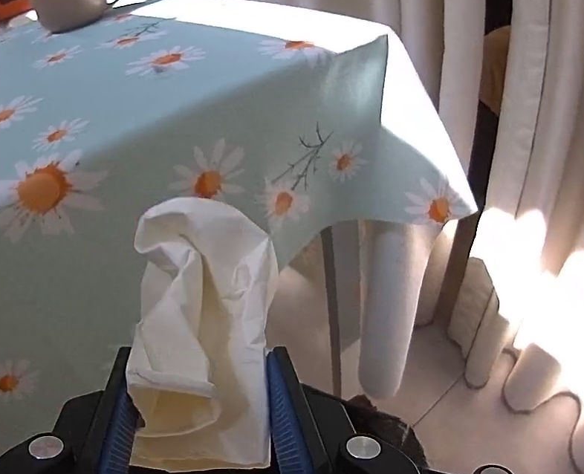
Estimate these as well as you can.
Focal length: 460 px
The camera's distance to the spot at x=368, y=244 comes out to 0.46 m.
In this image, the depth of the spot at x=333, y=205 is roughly 0.40 m.
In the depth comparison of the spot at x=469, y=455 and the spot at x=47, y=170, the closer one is the spot at x=47, y=170.
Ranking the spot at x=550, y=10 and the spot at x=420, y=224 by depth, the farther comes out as the spot at x=550, y=10.
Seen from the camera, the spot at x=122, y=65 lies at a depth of 0.32 m.
